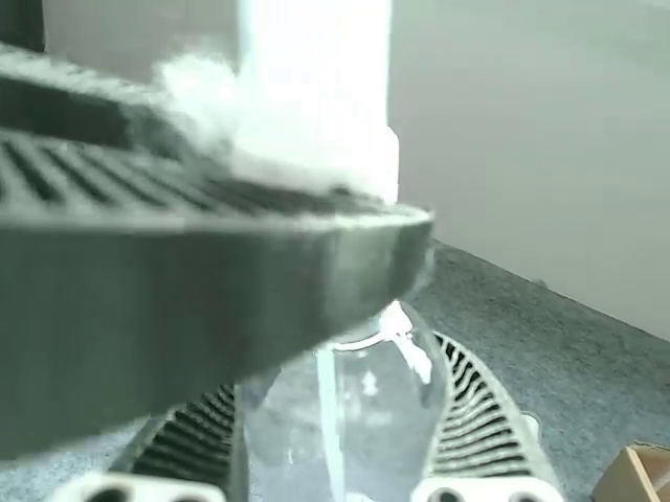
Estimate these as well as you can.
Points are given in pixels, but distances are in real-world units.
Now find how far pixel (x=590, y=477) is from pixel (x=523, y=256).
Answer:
Around 220 mm.
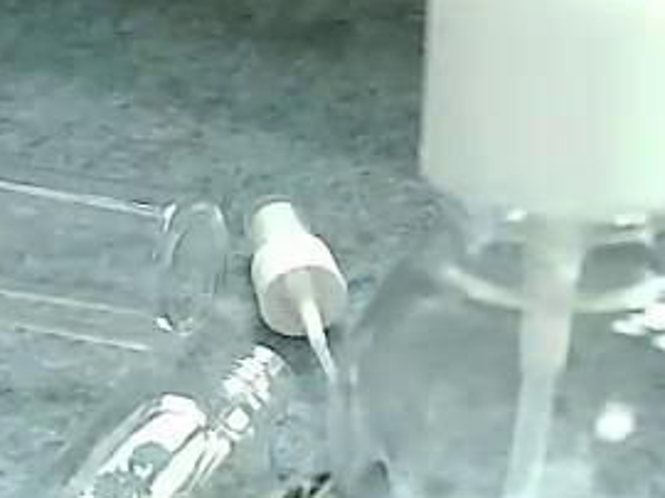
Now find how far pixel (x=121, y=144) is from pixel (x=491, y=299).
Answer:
Around 309 mm.
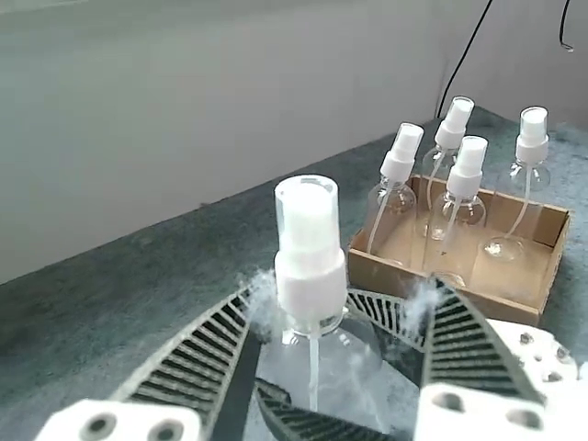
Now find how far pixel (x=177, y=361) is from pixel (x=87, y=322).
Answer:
Around 345 mm.
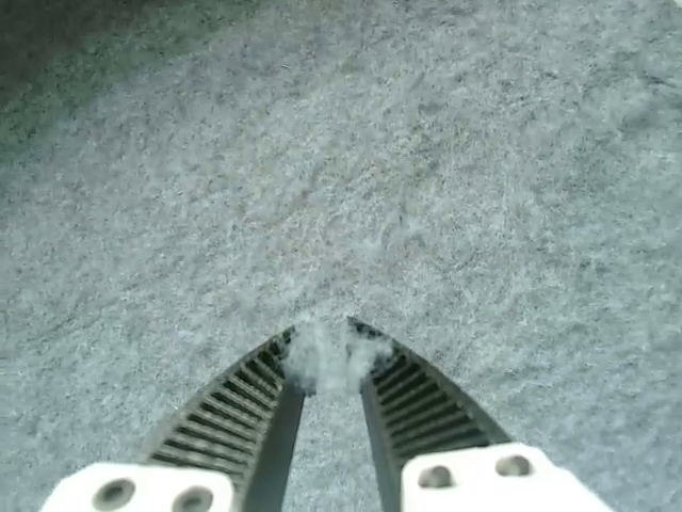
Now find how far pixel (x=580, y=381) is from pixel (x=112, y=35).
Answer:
Around 353 mm.
